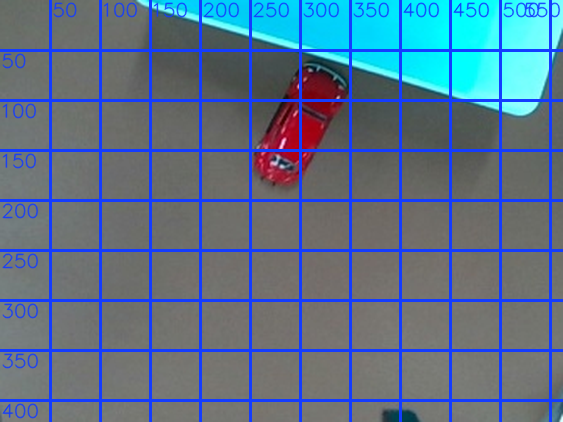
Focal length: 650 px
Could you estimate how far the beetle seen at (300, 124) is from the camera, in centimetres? 51 cm.
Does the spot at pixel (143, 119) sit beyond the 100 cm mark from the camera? No.
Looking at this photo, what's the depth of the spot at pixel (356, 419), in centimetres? 58 cm.
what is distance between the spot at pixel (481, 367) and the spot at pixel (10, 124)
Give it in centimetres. 45 cm.
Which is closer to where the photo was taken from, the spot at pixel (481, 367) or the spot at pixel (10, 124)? The spot at pixel (10, 124).
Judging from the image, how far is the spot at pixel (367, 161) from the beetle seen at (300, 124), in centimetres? 7 cm.
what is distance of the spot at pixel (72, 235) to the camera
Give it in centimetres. 51 cm.
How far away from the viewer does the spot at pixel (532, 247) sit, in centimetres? 57 cm.
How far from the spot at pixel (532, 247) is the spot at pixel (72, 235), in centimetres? 39 cm.
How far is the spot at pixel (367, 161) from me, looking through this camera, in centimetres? 54 cm.
